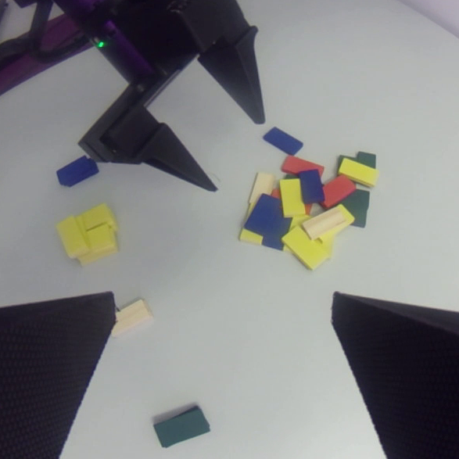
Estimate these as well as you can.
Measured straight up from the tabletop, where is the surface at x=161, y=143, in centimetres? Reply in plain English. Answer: The surface at x=161, y=143 is 14.3 cm above the tabletop.
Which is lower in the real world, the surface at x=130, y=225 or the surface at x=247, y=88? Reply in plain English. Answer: Of the surface at x=130, y=225 and the surface at x=247, y=88, the surface at x=130, y=225 is lower.
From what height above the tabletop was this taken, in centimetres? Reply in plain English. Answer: The camera is 30.6 cm above the tabletop.
